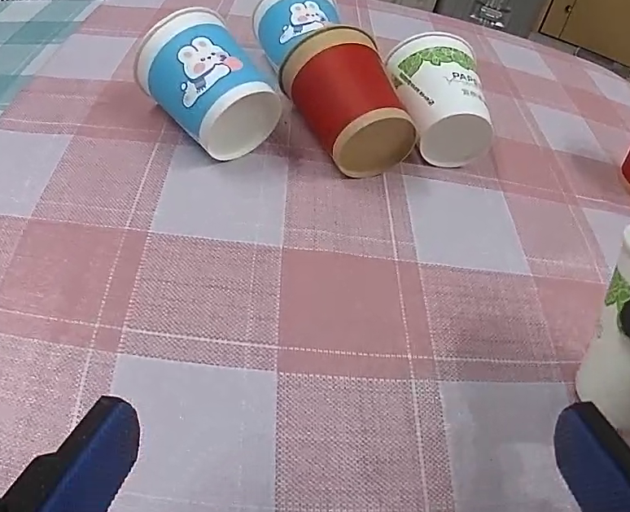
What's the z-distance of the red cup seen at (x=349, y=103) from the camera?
11.3 inches
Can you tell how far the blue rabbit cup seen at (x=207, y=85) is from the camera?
10.7 inches
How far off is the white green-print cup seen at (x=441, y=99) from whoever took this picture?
12.2 inches
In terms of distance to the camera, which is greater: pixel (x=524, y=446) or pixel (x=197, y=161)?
pixel (x=197, y=161)
